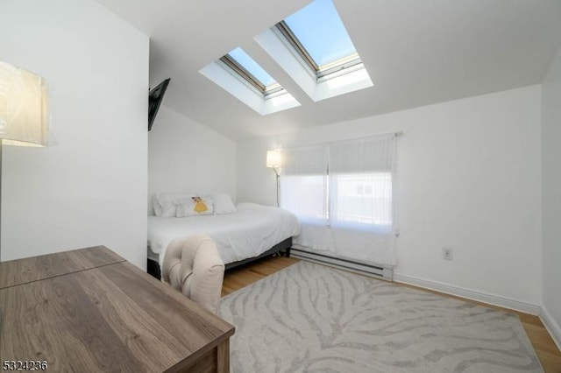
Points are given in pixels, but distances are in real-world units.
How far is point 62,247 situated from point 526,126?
3862mm

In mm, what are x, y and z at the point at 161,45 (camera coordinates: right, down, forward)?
(-1135, -1353, 2139)

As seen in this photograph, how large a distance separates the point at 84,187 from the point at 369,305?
2.56m

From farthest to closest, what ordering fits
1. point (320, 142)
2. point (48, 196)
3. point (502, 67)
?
point (320, 142), point (502, 67), point (48, 196)

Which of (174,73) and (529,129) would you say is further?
(174,73)

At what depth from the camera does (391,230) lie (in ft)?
8.63

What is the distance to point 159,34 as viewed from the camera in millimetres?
2006

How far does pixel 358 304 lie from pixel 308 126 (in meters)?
2.37

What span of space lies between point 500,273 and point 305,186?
7.41ft

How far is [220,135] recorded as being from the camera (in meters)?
4.16

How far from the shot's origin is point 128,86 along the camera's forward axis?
1.91m

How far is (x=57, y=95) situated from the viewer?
1566 millimetres

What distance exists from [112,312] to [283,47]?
2471 millimetres

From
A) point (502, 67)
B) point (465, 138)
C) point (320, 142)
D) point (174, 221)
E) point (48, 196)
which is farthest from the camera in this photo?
point (320, 142)

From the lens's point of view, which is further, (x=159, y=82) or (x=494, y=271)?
(x=159, y=82)

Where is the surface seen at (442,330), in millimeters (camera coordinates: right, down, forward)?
(1227, 1094, 1697)

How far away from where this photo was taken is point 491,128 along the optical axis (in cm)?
212

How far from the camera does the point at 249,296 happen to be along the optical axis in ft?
7.19

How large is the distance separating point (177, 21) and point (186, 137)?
6.67 feet

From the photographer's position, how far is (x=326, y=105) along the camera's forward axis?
2752mm

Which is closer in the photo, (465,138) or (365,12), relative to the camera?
(365,12)

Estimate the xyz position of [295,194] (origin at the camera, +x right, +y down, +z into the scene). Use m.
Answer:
(0.24, 0.13, 3.48)

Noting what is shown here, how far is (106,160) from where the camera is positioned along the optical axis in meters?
1.78
